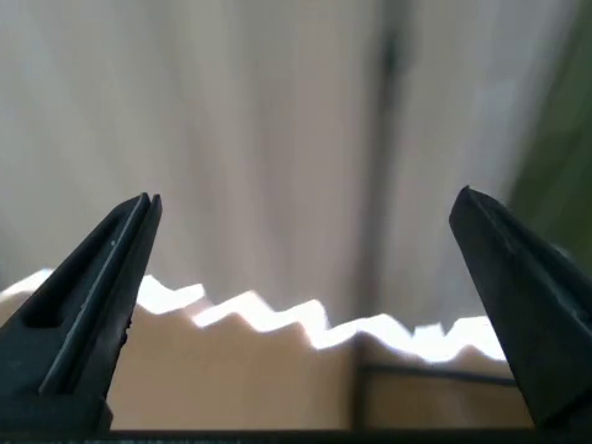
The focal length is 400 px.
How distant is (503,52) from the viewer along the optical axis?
1.952ft

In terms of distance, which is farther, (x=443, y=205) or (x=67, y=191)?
(x=67, y=191)

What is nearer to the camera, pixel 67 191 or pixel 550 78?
pixel 550 78

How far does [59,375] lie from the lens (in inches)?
3.50

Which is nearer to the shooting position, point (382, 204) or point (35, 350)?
point (35, 350)

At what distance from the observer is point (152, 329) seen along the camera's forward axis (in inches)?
49.78

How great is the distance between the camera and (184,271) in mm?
1182

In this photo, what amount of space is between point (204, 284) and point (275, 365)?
316 mm

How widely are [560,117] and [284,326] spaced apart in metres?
0.893

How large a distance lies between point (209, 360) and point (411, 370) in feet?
1.863

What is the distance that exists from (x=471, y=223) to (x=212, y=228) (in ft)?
3.029

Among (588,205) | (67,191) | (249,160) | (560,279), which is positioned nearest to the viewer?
(560,279)

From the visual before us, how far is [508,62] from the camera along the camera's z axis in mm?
601

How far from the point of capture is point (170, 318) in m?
1.290

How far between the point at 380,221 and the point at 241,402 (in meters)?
0.613

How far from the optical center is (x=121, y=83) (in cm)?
76.6

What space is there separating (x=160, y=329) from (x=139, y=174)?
1.852 feet

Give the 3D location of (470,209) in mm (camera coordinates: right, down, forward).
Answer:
(65, -5, 155)

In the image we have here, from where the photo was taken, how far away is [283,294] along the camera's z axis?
1180 millimetres

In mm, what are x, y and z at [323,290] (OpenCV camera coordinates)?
(75, 188, 1126)

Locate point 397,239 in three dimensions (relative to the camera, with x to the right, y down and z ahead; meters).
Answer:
(0.229, 0.041, 0.934)

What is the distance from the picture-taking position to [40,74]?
2.612ft

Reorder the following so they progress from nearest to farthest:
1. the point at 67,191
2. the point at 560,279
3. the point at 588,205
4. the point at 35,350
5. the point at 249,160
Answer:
the point at 35,350 < the point at 560,279 < the point at 588,205 < the point at 249,160 < the point at 67,191
